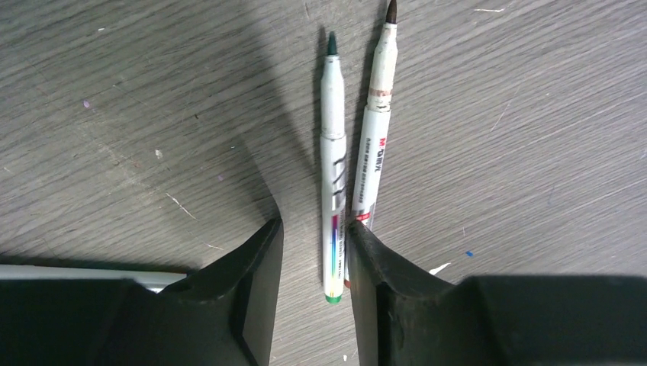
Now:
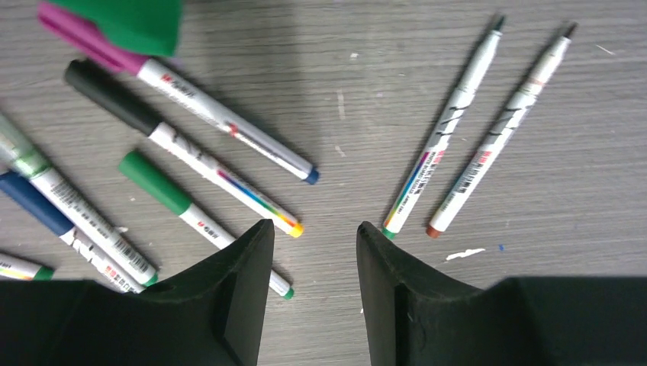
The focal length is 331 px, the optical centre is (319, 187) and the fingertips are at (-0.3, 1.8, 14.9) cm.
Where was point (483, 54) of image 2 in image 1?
[330, 87]
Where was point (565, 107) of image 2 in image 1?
[469, 95]
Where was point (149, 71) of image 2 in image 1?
out of view
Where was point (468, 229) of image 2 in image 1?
[420, 254]
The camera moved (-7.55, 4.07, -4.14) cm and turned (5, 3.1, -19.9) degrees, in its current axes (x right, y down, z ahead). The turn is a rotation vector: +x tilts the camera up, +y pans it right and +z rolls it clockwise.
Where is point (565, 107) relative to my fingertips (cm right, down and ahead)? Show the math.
In image 1: (469, 95)
Lens distortion: small
Corrected for the turn = (469, 95) rotated by (-5, -3.1, 19.9) degrees = (463, 178)
Shift in x = 463 - 565 = -102 px
Pixels from centre = 463 - 319 = 144 px
Depth = (focal length * move right - pixels from centre * move ahead) / shift = (331 * (-7.55) - 144 * (-4.14)) / (-102) = (-2499.05 - (-596.16)) / (-102) = -1902.89 / (-102) = 18.7 cm
Right of the camera ≈ 14.1 cm
Down from the camera ≈ -4.5 cm
Offset = (right, down, depth) - fingertips = (14.1, -4.5, 18.7) - (-0.3, 1.8, 14.9) = (14.4, -6.3, 3.8) cm
Would the fingertips close on that exact spot? no
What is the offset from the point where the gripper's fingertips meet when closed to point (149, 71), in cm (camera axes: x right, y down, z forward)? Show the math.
In image 1: out of view, so can't triangulate
Depth by eye ≈ 14.4 cm
Right of the camera = (x - centre x) * depth / focal length = (149 - 319) * 14.4 / 331 = -7.4 cm
Down from the camera = (y - centre y) * depth / focal length = (71 - 187) * 14.4 / 331 = -5.0 cm
Offset = (right, down, depth) - fingertips = (-7.4, -5.0, 14.4) - (-0.3, 1.8, 14.9) = (-7.1, -6.8, -0.5) cm
Would the fingertips close on that exact spot? no
